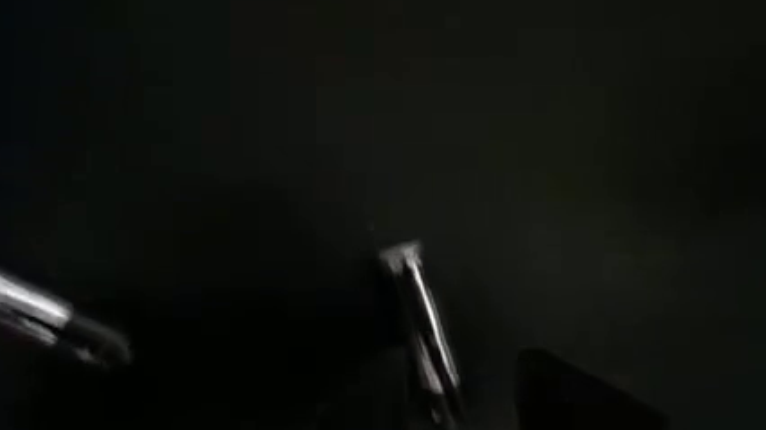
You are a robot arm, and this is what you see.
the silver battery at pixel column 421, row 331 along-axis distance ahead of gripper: 2.1 centimetres
